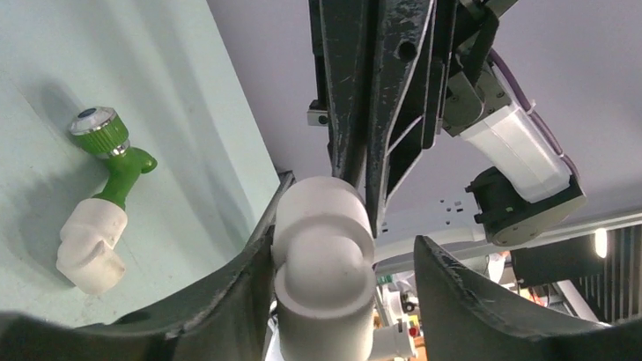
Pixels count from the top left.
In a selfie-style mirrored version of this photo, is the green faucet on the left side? no
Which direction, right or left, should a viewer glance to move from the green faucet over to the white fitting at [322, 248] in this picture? right
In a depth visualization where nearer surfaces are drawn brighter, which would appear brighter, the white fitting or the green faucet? the white fitting
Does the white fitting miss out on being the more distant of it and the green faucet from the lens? yes
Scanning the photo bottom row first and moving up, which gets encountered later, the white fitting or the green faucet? the green faucet
